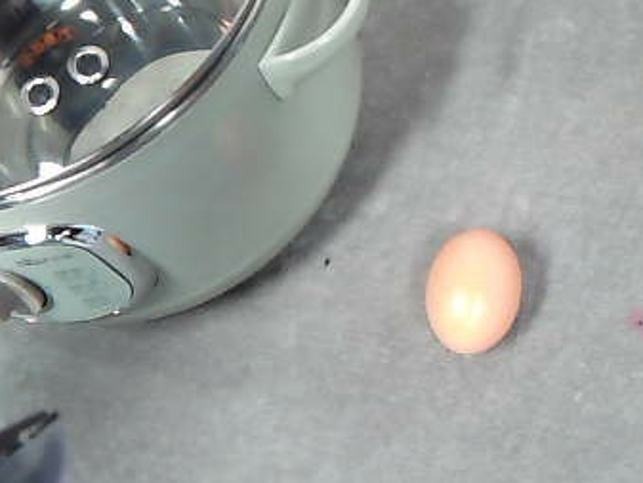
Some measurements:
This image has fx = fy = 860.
Packing a shelf left to right in the order shown in the photo, does the round knob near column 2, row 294 go in before or after the egg near column 472, row 294?
Before
To find the round knob in a copy of this photo flipped top-to-bottom, should you look on the left or right?
Left
Suppose the egg near column 472, row 294 were carried across to the other side of the gripper. Would the gripper then be to the left of it, as the camera sees it?
No
